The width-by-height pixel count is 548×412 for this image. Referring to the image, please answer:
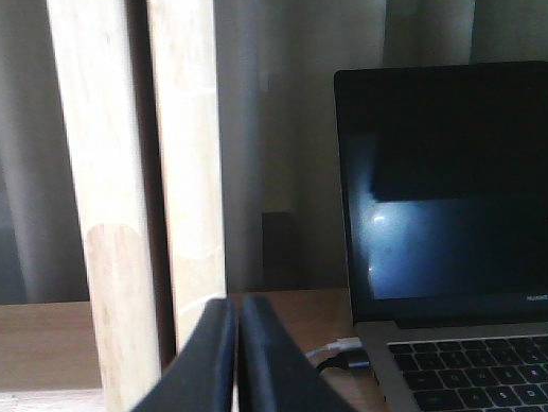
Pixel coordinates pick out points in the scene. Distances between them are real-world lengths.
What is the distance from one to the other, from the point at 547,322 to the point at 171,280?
13.99 inches

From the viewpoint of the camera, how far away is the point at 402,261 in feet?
1.42

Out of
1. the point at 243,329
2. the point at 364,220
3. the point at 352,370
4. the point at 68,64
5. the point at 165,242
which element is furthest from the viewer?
the point at 364,220

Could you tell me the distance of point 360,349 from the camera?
396 mm

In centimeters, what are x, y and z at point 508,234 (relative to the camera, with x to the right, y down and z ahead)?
(18.8, 2.2, 44.0)

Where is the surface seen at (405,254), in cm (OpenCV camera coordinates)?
(10.6, 3.9, 43.4)

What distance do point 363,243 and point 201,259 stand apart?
0.28 metres

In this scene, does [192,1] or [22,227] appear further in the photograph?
[22,227]

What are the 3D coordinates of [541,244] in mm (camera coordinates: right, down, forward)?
(214, 31, 442)

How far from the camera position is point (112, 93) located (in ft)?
0.46

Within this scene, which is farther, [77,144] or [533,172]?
[533,172]

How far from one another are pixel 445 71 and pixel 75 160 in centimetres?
37.5

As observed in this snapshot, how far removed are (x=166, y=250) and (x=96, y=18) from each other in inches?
3.06

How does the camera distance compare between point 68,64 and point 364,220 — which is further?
point 364,220

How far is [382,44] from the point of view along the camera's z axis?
0.46m

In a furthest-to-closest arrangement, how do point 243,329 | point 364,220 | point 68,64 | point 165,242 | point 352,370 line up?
point 364,220 > point 352,370 > point 165,242 > point 68,64 > point 243,329

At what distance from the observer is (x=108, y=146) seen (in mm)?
145

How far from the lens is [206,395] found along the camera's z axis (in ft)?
0.27

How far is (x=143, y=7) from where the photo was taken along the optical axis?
146 mm

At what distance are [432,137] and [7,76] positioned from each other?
1.265 ft

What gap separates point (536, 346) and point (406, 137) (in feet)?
0.59

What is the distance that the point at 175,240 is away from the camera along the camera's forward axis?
0.16 metres

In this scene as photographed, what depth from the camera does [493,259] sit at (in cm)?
43.9
